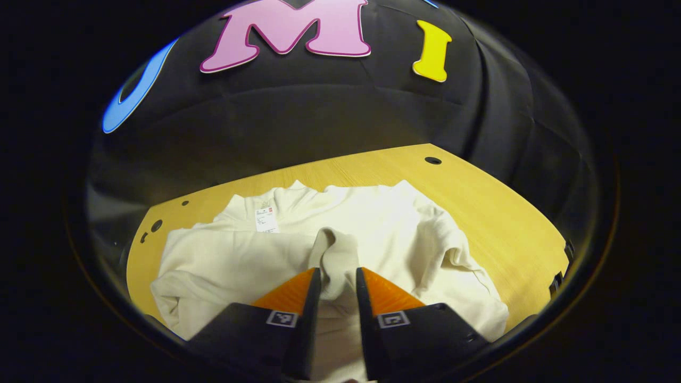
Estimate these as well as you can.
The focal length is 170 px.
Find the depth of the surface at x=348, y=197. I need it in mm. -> 316
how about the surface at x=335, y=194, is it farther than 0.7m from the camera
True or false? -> False.
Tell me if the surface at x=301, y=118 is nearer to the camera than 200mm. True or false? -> False.
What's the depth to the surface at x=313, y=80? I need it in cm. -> 28.2
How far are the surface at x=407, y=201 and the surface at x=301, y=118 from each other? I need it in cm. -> 30.7
